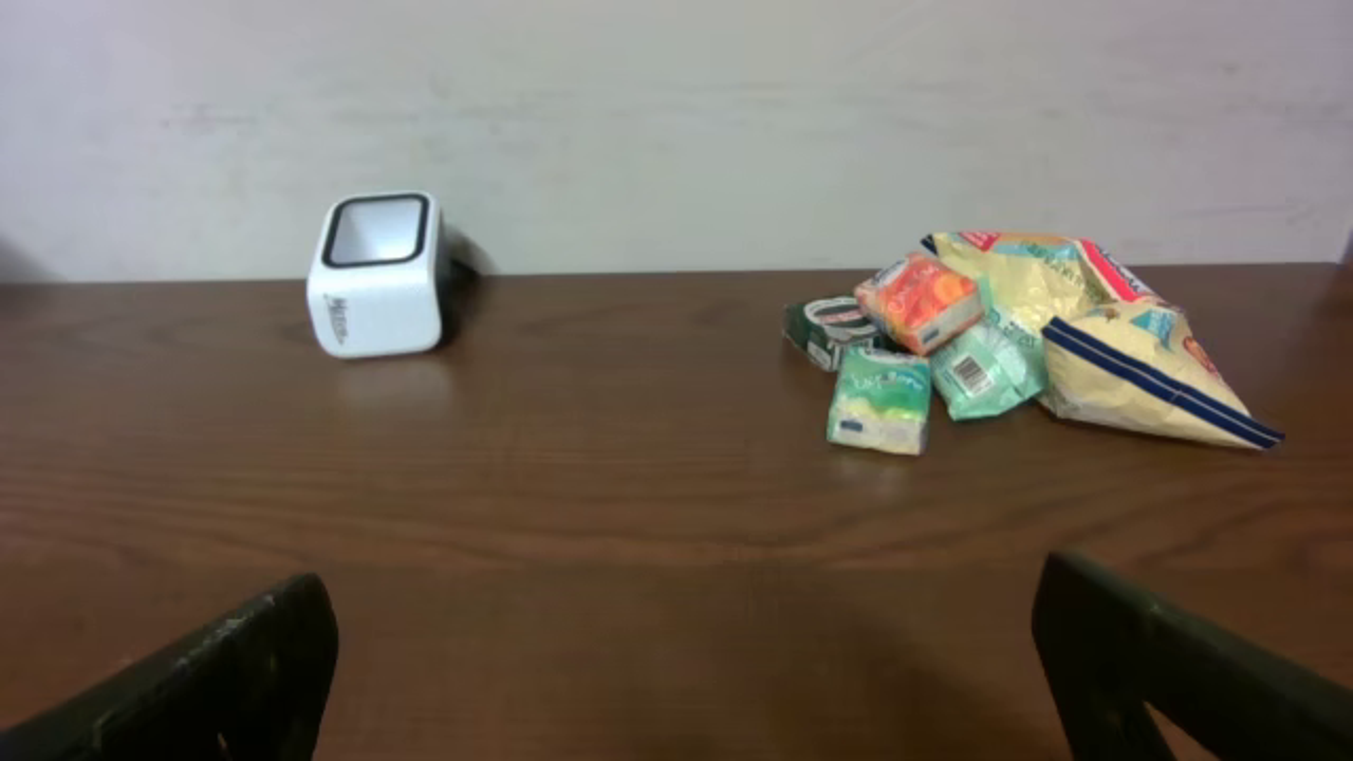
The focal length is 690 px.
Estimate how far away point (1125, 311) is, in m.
0.392
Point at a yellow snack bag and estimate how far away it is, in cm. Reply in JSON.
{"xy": [1134, 377], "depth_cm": 37.4}
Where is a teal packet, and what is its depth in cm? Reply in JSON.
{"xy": [880, 400], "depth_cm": 38.3}
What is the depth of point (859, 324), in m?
0.463
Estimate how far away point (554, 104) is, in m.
0.544
